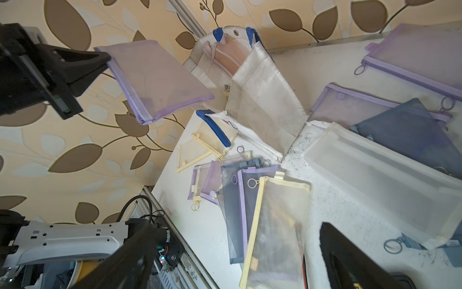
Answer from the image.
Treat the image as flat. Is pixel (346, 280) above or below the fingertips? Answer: below
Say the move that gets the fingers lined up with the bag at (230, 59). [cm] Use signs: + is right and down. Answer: [-1.6, -7.8]
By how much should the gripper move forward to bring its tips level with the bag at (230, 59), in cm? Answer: 41.5
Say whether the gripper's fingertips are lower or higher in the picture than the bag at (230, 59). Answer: lower
